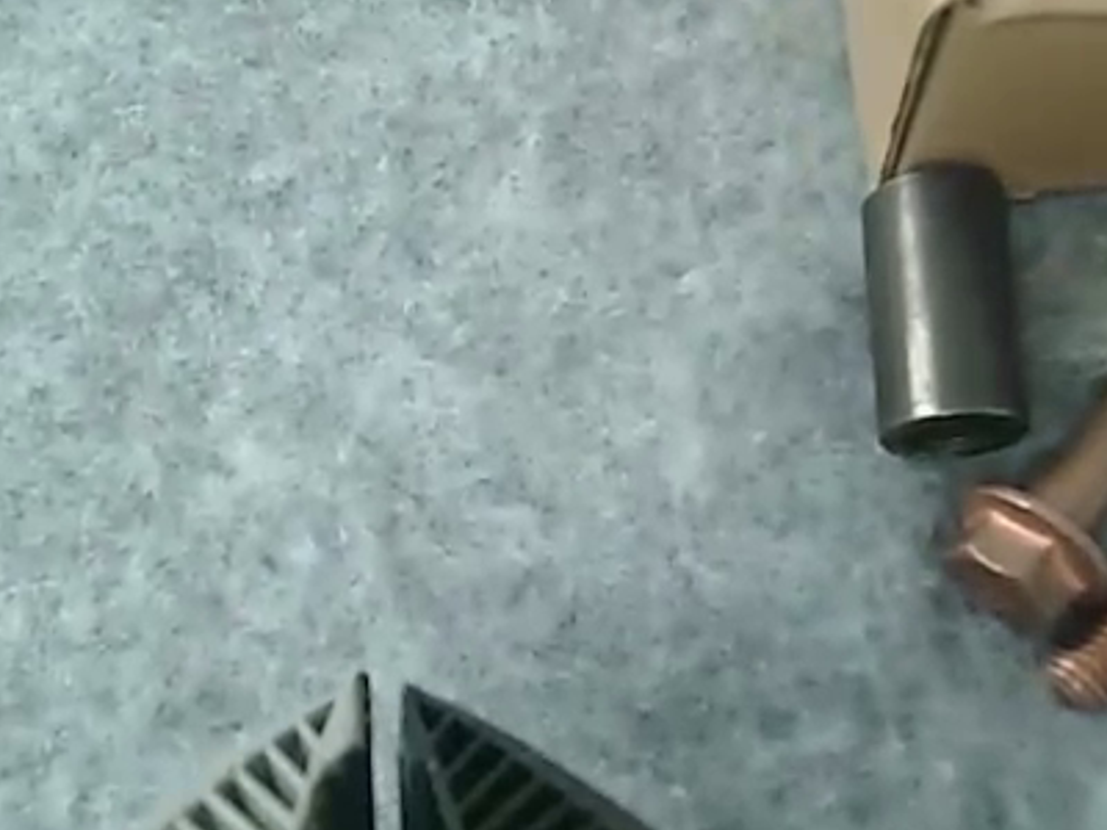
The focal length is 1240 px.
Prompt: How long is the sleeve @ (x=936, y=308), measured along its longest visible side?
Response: Roughly 3.7 cm at its longest.

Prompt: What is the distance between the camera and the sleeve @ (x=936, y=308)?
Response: The sleeve @ (x=936, y=308) sits about 15.4 cm away.

